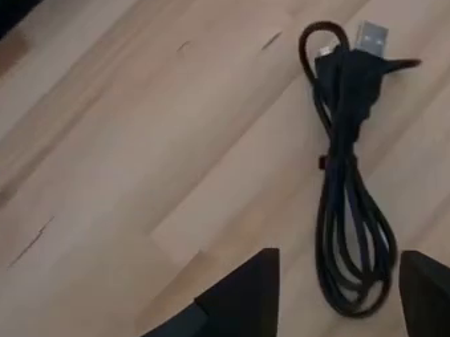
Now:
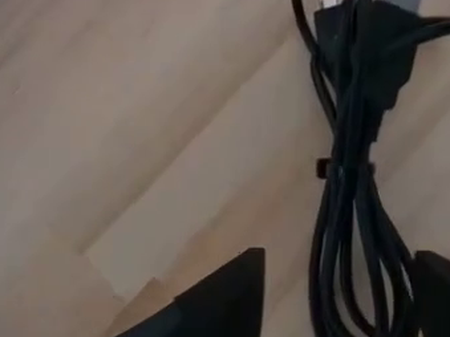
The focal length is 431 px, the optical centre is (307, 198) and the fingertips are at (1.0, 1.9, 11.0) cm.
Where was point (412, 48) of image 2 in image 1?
[379, 77]
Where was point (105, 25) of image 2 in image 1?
[166, 75]
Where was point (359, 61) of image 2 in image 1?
[343, 88]
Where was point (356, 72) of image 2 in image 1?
[342, 95]
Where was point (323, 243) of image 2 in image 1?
[324, 218]
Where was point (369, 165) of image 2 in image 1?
[353, 157]
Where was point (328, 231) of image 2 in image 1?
[328, 209]
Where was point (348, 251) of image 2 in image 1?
[342, 222]
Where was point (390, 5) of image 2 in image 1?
[363, 52]
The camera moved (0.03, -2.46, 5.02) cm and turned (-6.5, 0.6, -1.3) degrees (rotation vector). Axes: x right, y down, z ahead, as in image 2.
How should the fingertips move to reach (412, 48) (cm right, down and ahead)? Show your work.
Same point in image 1: (379, 77)
Lens distortion: small
With the camera's turn undone = (379, 77) rotated by (6.5, -0.6, 1.3) degrees = (381, 24)
Shift in x = 381 - 412 = -31 px
Pixels from centre = 381 - 307 = 74 px
Depth = (focal length * move right - pixels from centre * move ahead) / shift = (431 * 0.03 - 74 * 5.02) / (-31) = (12.93 - 371.48) / (-31) = -358.55 / (-31) = 11.6 cm
Right of the camera = (x - centre x) * depth / focal length = (412 - 307) * 11.6 / 431 = 2.8 cm
Down from the camera = (y - centre y) * depth / focal length = (48 - 198) * 11.6 / 431 = -4.0 cm
Offset = (right, down, depth) - fingertips = (2.8, -4.0, 11.6) - (1.0, 1.9, 11.0) = (1.8, -5.9, 0.6) cm
Would closing now pinch that exact spot? no
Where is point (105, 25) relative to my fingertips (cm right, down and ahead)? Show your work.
Same point in image 1: (166, 75)
Lens distortion: small
With the camera's turn undone = (166, 75) rotated by (6.5, -0.6, 1.3) degrees = (159, 16)
Shift in x = 159 - 105 = 54 px
Pixels from centre = 159 - 307 = -148 px
Depth = (focal length * move right - pixels from centre * move ahead) / shift = (431 * 0.03 - (-148) * 5.02) / 54 = (12.93 - (-742.96)) / 54 = 755.89 / 54 = 14.0 cm
Right of the camera = (x - centre x) * depth / focal length = (105 - 307) * 14.0 / 431 = -6.6 cm
Down from the camera = (y - centre y) * depth / focal length = (25 - 198) * 14.0 / 431 = -5.6 cm
Offset = (right, down, depth) - fingertips = (-6.6, -5.6, 14.0) - (1.0, 1.9, 11.0) = (-7.6, -7.5, 3.0) cm
Would closing now pinch that exact spot? no
